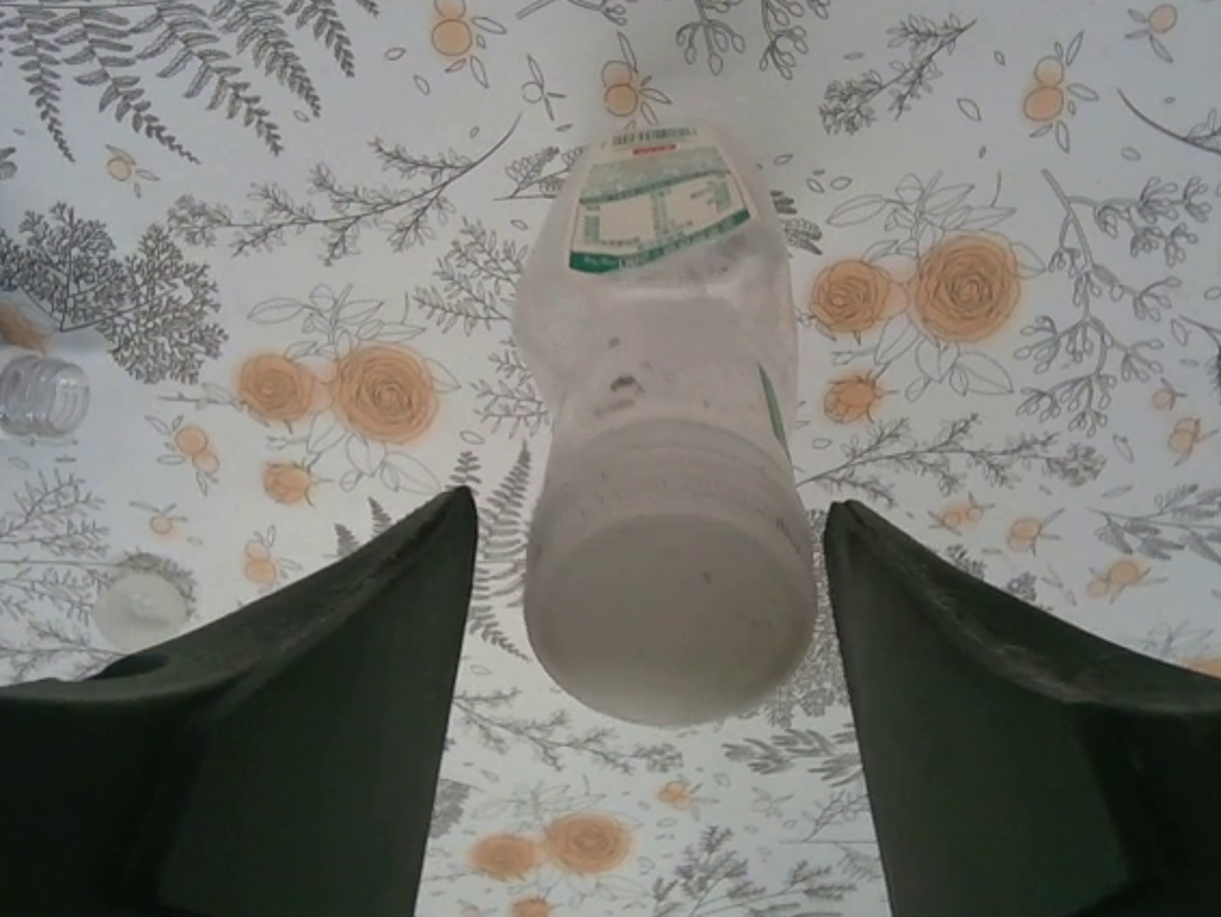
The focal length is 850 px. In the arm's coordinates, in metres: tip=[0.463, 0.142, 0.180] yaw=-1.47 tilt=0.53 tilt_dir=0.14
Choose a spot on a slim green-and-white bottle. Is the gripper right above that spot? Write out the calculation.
Slim green-and-white bottle: at (661, 449)
Going straight down, the gripper lands at: (650, 511)
Error right in the picture ≈ 0.002 m
Error up in the picture ≈ 0.019 m
Picture right, in the arm's axes = (cos(yaw), sin(yaw)) = (cos(-1.47), sin(-1.47)) = (0.101, -0.995)
Picture up, in the arm's axes = (-sin(yaw), cos(yaw)) = (0.995, 0.101)
Move = error right · picture right + error up · picture up = 0.002 · (0.101, -0.995) + 0.019 · (0.995, 0.101) = (0.019, 0.000) m
New position = tip + move = (0.463, 0.142) + (0.019, 0.000) = (0.482, 0.142) m
Distance to move = √(0.019² + 0.000²) = 0.019 m
Lined up (within 0.02 m)? 0.019 < 0.02, so yes
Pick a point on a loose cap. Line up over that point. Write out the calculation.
Loose cap: at (143, 596)
Going straight down, the gripper lands at: (650, 511)
Error right in the picture ≈ -0.221 m
Error up in the picture ≈ -0.126 m
Picture right, in the arm's axes = (cos(yaw), sin(yaw)) = (cos(-1.47), sin(-1.47)) = (0.101, -0.995)
Picture up, in the arm's axes = (-sin(yaw), cos(yaw)) = (0.995, 0.101)
Move = error right · picture right + error up · picture up = -0.221 · (0.101, -0.995) + (-0.126) · (0.995, 0.101) = (-0.148, 0.207) m
New position = tip + move = (0.463, 0.142) + (-0.148, 0.207) = (0.315, 0.349) m
Distance to move = √((-0.148)² + 0.207²) = 0.254 m
Lined up already (within 0.02 m)? 0.254 ≥ 0.02, so no
